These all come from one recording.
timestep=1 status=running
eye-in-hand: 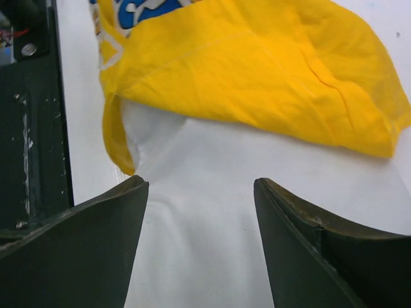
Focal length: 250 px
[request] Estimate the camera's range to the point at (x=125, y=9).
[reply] I'd say 26.4 cm.
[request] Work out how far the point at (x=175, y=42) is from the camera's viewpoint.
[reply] About 22.9 cm from the camera.
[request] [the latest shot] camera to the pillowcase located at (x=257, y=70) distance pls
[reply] The depth is 21.0 cm.
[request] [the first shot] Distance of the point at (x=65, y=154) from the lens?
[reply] Roughly 42.1 cm from the viewpoint.
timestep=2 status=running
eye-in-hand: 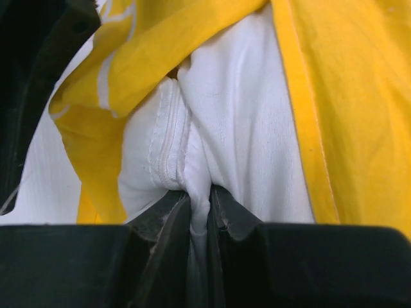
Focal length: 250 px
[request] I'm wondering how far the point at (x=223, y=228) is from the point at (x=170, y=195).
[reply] I'd say 4.1 cm.
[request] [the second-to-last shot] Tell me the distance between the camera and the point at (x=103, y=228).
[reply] Somewhere near 8.7 cm.
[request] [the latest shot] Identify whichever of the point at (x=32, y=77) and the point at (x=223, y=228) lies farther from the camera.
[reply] That's the point at (x=32, y=77).
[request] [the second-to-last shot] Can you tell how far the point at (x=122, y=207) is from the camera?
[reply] The camera is 10.7 cm from the point at (x=122, y=207).
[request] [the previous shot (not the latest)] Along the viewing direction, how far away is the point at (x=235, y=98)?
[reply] Maybe 20.3 cm.
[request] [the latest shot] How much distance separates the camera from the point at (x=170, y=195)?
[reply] Maybe 11.0 cm.
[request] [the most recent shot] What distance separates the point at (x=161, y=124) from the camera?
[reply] Around 12.0 cm.
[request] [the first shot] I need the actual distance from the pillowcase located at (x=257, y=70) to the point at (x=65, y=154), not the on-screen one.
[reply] I'd say 35.5 cm.
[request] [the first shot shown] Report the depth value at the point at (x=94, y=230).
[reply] Maybe 8.0 cm.
